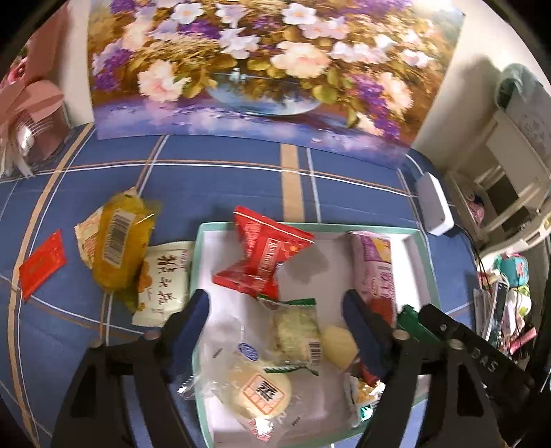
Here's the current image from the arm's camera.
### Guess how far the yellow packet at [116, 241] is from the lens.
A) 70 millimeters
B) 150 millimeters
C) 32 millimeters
B)

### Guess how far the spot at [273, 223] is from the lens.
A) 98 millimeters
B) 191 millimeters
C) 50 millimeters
B)

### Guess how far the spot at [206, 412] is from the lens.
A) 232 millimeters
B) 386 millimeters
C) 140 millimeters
C)

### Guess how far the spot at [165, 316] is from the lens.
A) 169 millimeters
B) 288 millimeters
A)

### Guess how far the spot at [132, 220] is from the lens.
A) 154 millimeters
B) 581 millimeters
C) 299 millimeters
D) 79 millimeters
A)

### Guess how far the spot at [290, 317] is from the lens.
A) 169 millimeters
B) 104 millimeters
A)

